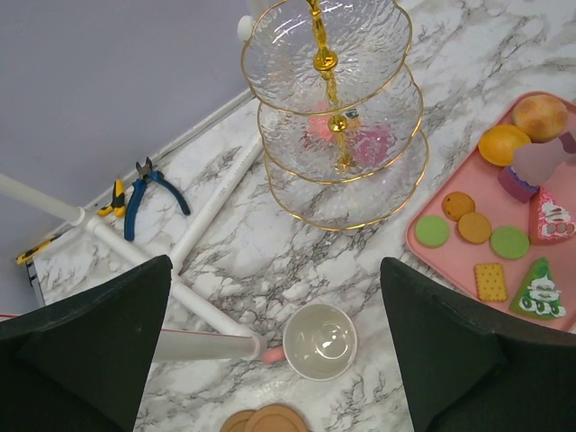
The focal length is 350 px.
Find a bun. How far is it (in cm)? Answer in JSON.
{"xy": [541, 116], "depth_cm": 46.4}
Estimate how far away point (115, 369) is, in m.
0.102
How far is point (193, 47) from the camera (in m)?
0.542
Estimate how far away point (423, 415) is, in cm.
10.2
